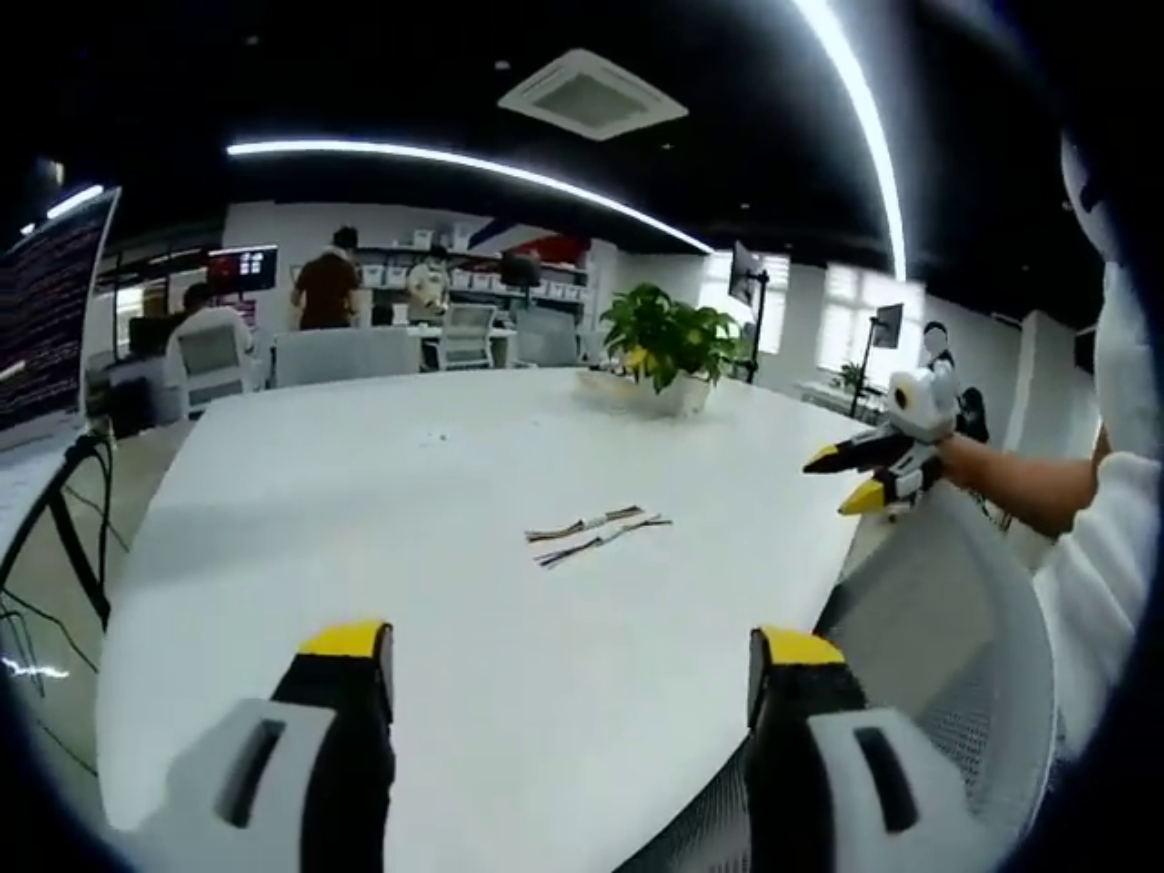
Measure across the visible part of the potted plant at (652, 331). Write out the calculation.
Real size: about 32.7 cm
Endpoints: (612, 302), (717, 378)
Size in pixels = sqrt((717 - 612)^2 + (378 - 302)^2) = 130 px
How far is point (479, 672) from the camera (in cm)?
22.4
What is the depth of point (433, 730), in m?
0.173
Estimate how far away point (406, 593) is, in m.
0.282
